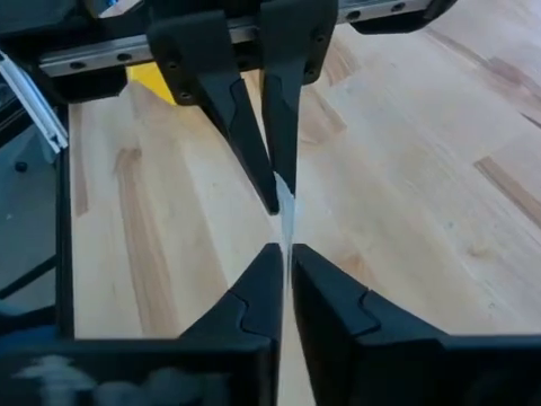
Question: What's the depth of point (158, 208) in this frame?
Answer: Its depth is about 326 mm.

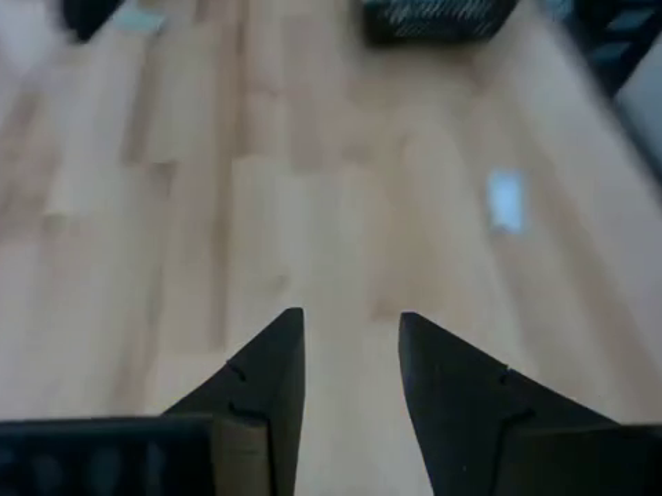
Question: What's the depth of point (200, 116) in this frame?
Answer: Its depth is about 366 mm.

